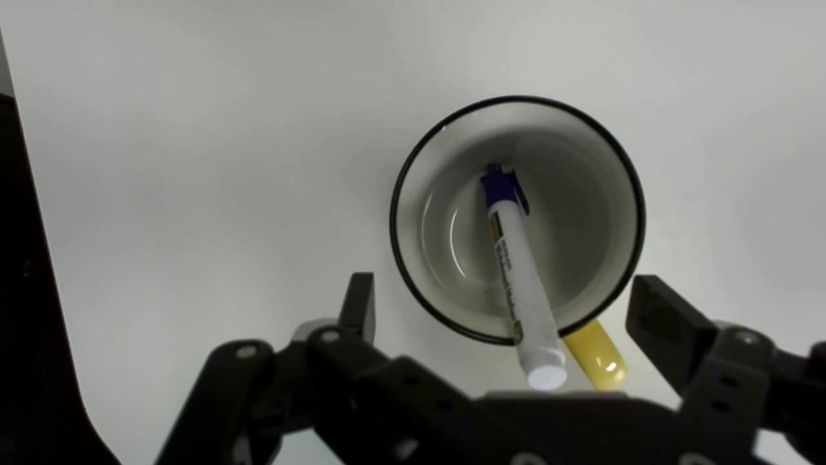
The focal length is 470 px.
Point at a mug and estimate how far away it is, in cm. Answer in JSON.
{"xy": [574, 213], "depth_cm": 22.2}
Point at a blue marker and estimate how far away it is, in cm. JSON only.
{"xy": [526, 278], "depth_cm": 17.9}
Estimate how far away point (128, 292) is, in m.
0.317
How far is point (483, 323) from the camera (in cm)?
19.1
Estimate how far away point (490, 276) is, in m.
0.250
